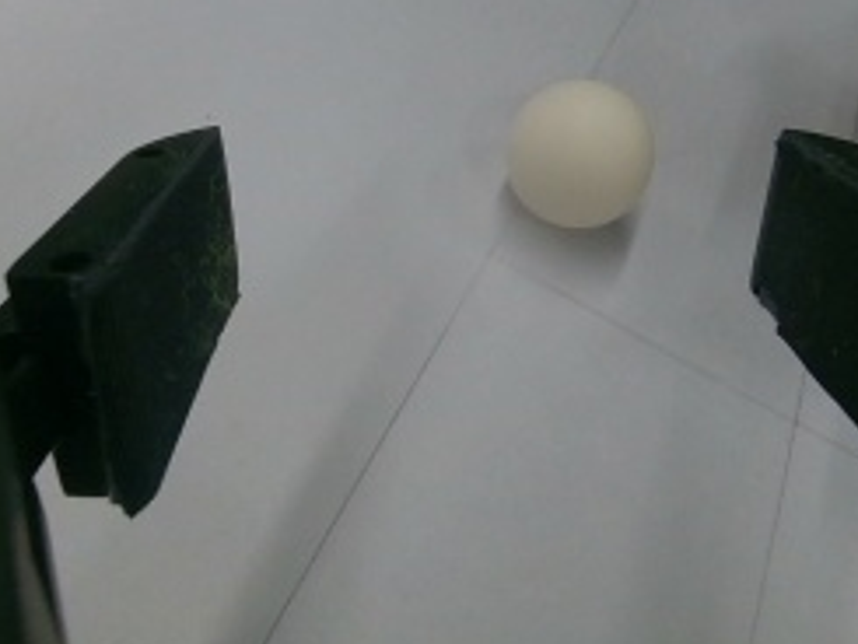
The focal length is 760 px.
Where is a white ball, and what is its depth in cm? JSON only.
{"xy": [579, 138], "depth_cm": 19.1}
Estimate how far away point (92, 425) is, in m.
0.08
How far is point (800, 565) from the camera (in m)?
0.18
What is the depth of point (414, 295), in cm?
19.6
